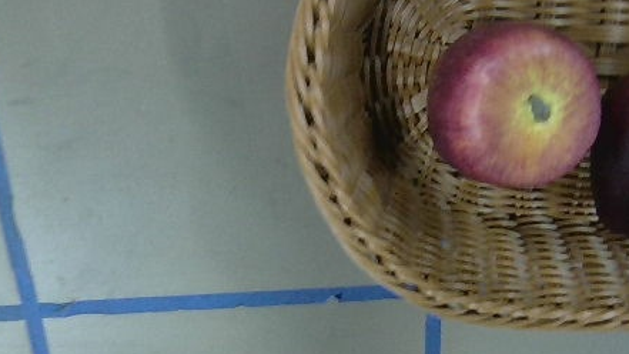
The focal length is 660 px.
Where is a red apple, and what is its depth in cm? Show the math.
Location: (515, 86)
Edge pixels: (428, 104), (599, 104)
Size in pixels = 599 - 428 = 171 px
True size ~ 7.3 cm
Distance = focal length * true size / size in pixels = 660 * 7.3 / 171 = 28.2 cm
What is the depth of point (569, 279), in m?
0.341
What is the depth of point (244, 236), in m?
0.374
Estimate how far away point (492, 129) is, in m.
0.283
